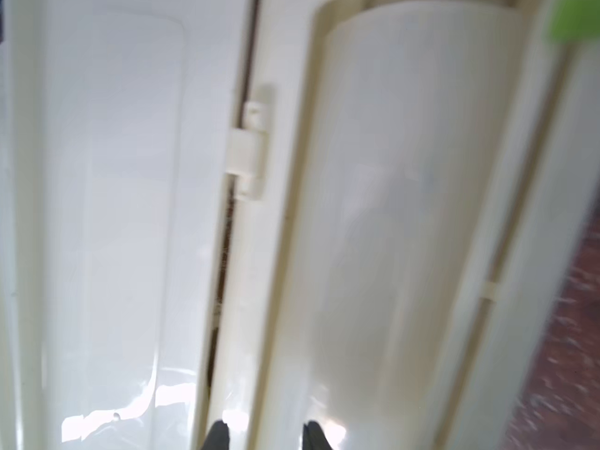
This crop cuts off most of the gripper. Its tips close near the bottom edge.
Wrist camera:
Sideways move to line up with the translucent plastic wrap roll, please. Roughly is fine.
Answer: 4 centimeters right
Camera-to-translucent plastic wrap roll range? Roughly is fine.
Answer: 8 centimeters
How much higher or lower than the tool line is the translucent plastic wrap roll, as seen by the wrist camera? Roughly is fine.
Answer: 9 centimeters up
